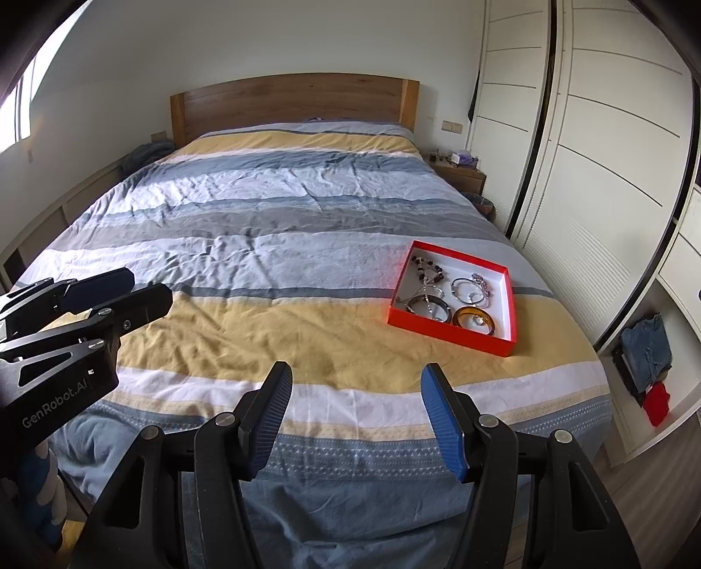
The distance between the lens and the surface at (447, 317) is 42 centimeters.
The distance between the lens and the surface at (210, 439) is 7 centimeters.
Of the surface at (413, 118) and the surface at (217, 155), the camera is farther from the surface at (413, 118).
